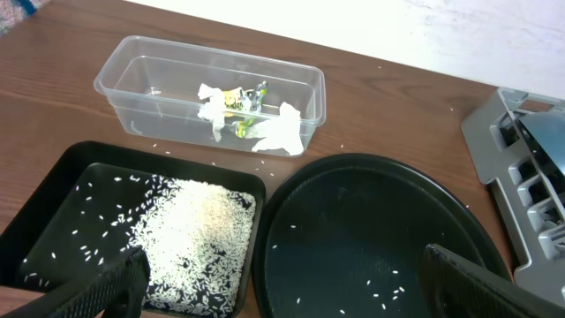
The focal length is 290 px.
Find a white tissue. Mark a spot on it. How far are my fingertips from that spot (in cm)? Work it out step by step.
Where the fingertips would meet: pixel (280, 261), depth: about 9.5 cm
White tissue: pixel (279, 129), depth: about 42.8 cm
Forward = object depth - fingertip depth = 42.8 - 9.5 = 33.3 cm
Right of the fingertips: about -0.6 cm
Down from the fingertips: about -8.0 cm
Straight-line distance = sqrt(forward^2 + right^2 + down^2) = sqrt(33.3^2 + (-0.6)^2 + (-8.0)^2) = 34.3 cm
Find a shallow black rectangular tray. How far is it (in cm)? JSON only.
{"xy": [93, 160], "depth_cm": 40.9}
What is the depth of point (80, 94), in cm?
48.7
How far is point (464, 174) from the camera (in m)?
0.528
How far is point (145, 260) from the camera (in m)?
0.095
